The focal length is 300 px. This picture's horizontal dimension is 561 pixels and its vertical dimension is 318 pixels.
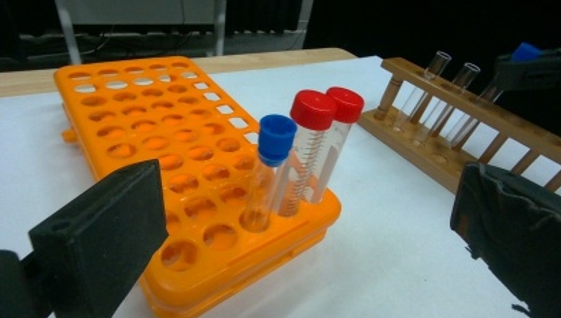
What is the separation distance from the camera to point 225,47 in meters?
2.089

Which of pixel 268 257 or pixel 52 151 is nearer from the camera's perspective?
pixel 268 257

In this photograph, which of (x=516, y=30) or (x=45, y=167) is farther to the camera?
(x=516, y=30)

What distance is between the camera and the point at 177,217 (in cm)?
16.4

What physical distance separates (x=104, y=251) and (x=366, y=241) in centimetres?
21.1

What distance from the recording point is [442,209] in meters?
0.286

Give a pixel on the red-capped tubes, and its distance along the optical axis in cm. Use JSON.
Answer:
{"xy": [312, 113], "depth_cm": 13.5}

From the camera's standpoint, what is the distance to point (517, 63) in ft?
0.811

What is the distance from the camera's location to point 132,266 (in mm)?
72

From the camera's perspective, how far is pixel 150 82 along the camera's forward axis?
278 mm

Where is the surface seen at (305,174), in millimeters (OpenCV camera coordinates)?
(13, 9, 163)

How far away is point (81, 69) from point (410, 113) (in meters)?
0.342

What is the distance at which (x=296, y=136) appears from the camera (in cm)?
14.4

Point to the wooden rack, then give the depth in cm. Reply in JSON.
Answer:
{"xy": [428, 154], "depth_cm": 33.0}

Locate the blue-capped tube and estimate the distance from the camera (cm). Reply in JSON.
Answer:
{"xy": [275, 140], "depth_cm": 12.7}

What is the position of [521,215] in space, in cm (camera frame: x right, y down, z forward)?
(5.4, 1.3, 6.5)

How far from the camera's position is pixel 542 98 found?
0.779 meters

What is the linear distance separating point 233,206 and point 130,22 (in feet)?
5.444

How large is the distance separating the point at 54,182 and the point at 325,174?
0.203m

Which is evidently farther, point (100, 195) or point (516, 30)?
point (516, 30)
